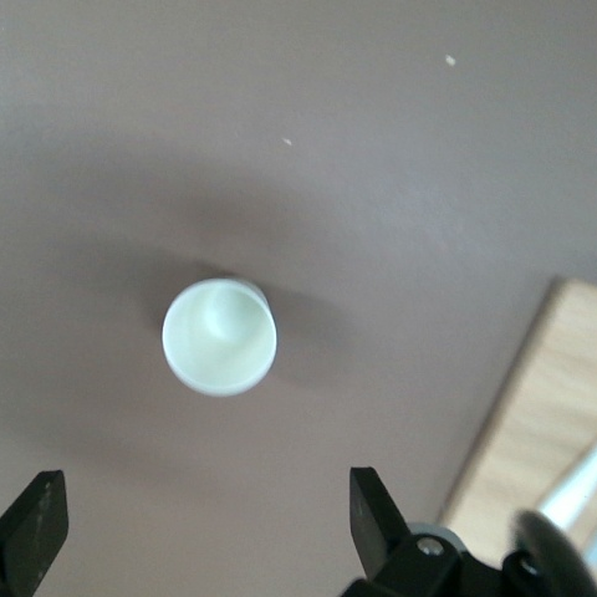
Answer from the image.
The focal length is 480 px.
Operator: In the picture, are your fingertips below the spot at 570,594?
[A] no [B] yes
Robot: [A]
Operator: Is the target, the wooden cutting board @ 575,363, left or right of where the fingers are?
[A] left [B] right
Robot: [B]
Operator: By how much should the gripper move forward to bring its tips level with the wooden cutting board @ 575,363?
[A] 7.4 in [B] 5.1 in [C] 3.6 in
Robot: [A]
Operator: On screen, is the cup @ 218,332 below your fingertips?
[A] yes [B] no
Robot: [B]
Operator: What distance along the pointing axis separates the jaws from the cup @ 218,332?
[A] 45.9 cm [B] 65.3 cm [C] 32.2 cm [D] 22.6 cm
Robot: [D]
